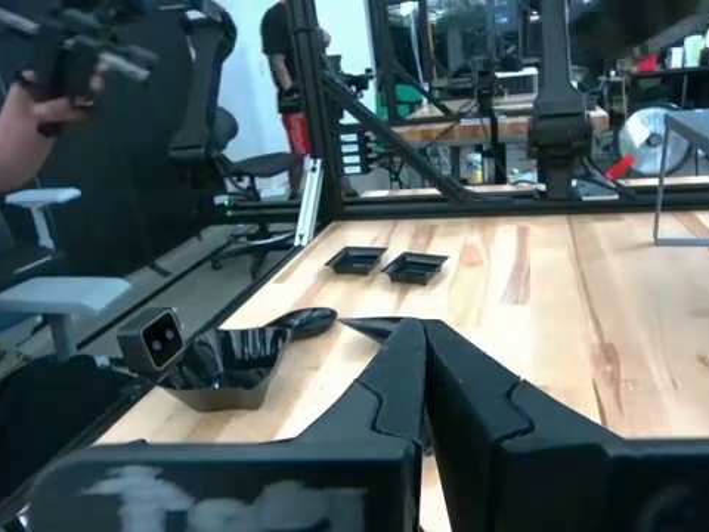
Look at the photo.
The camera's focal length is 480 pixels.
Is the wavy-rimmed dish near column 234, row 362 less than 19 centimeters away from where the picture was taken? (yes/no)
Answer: No.
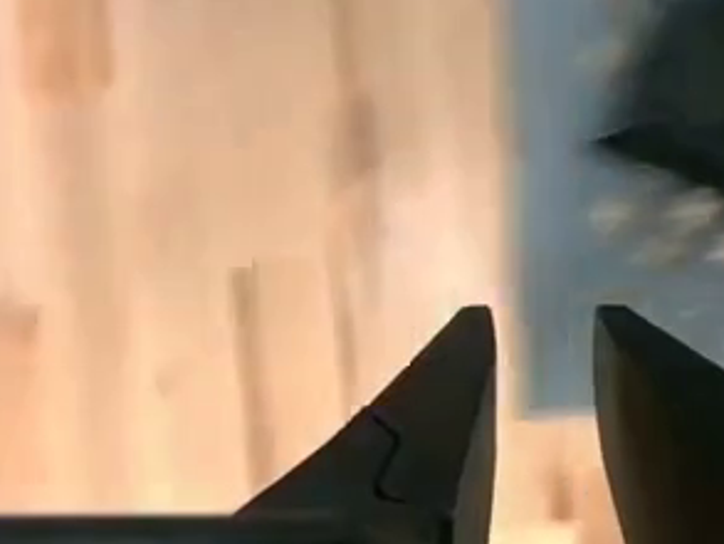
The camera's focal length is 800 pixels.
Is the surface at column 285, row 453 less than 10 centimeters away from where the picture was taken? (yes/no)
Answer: No.
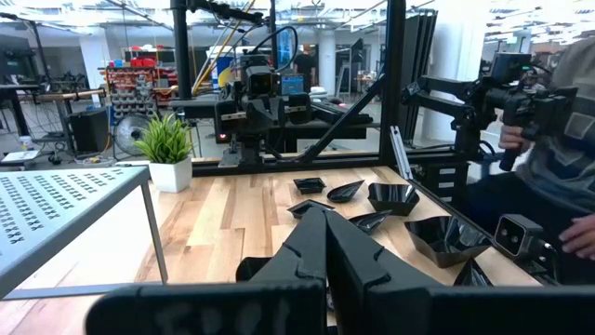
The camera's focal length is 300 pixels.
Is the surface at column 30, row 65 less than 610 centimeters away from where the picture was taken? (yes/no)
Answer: Yes.
